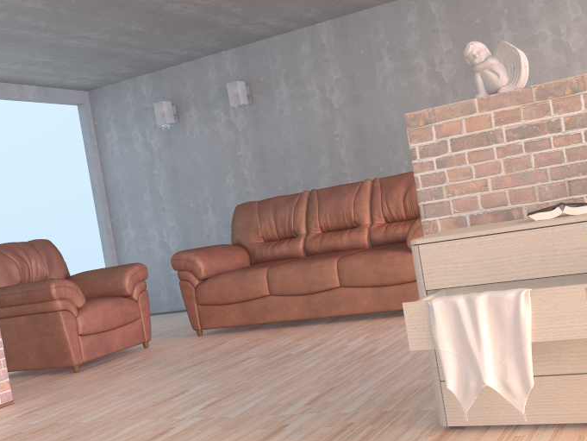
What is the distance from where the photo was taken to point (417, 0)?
21.4 feet

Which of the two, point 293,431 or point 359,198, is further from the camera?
point 359,198

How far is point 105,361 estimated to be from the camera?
5.30 metres

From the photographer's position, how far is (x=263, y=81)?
24.0 ft

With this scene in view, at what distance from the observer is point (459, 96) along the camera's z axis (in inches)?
252

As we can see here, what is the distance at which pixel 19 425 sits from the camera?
3615mm

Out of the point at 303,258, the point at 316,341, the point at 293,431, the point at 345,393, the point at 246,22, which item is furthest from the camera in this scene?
the point at 246,22

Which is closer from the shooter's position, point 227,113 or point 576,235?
point 576,235

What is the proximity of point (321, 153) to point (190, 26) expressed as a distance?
1.61 m

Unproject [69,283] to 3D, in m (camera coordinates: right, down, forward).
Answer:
(-1.44, 0.41, 5.00)

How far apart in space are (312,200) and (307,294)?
103 cm

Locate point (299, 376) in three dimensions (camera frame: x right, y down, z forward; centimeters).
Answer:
(3, 74, 362)

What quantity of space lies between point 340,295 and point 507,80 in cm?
268

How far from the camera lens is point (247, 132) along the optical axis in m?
7.43

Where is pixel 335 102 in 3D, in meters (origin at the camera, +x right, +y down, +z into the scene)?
(0.39, -1.07, 6.96)

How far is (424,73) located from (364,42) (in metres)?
0.64

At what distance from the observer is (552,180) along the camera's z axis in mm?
2588

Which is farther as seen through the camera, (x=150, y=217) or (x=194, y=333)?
(x=150, y=217)

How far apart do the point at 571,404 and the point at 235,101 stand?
552 cm

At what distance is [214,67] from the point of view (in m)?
7.56

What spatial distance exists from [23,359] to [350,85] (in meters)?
3.58

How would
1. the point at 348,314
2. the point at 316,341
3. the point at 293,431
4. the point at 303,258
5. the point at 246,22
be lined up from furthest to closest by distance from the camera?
1. the point at 246,22
2. the point at 303,258
3. the point at 348,314
4. the point at 316,341
5. the point at 293,431

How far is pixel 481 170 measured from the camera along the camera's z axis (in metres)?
2.70
